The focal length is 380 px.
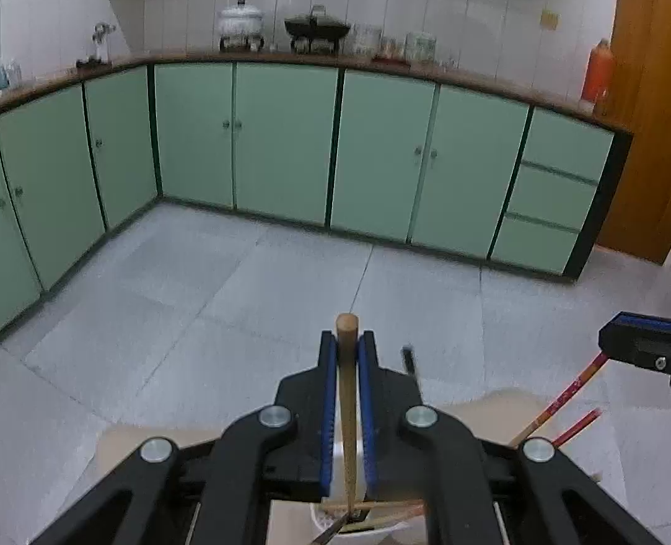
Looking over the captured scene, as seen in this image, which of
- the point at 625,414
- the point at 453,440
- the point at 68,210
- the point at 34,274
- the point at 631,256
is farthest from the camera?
the point at 631,256

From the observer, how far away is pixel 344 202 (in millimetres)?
1619

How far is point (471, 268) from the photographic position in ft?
5.349

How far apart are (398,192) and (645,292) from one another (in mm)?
1511

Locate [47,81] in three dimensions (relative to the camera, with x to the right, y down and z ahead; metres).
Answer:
(-1.133, -0.717, 1.021)

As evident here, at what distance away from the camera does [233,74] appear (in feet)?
4.599

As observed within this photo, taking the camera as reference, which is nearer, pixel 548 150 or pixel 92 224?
pixel 548 150

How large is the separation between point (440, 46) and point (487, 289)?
1.189 m

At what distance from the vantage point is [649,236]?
1.770 metres

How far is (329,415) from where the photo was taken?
8.6 cm

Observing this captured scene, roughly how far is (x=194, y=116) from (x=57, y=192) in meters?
0.716

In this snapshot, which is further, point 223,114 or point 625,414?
point 223,114

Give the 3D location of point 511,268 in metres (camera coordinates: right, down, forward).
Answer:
(0.796, -0.011, 1.599)

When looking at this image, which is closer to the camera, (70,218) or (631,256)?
(70,218)

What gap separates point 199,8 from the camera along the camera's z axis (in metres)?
1.722

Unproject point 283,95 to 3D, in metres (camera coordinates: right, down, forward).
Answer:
(-0.214, -0.709, 1.410)

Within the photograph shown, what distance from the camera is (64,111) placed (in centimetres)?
106.8

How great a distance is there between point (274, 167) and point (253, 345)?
2.658ft

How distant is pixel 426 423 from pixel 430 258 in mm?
1651

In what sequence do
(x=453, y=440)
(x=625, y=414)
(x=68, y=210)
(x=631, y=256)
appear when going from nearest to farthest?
(x=453, y=440) → (x=625, y=414) → (x=68, y=210) → (x=631, y=256)

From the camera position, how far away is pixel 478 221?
4.935ft

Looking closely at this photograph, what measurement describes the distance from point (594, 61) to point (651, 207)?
102.6 centimetres

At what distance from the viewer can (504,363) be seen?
3.892 ft
